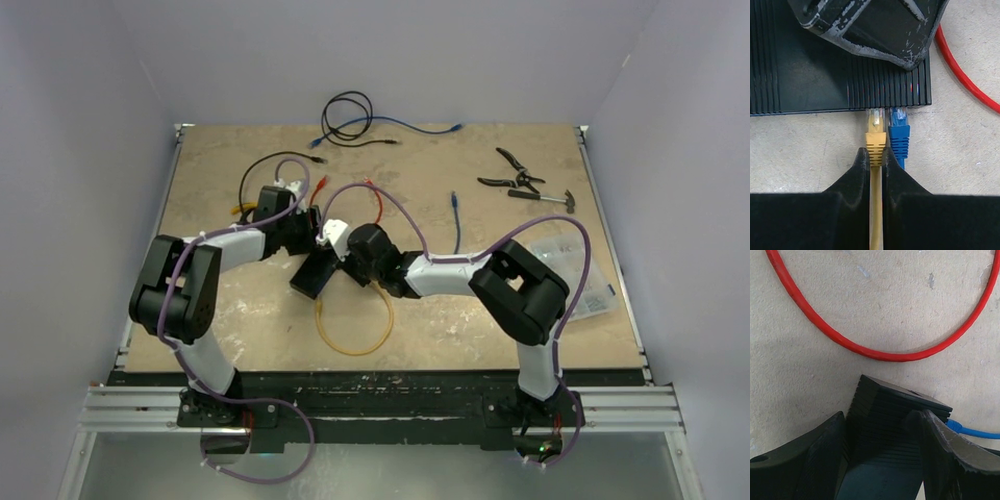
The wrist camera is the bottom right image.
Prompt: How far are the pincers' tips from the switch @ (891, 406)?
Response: roughly 1.2 cm

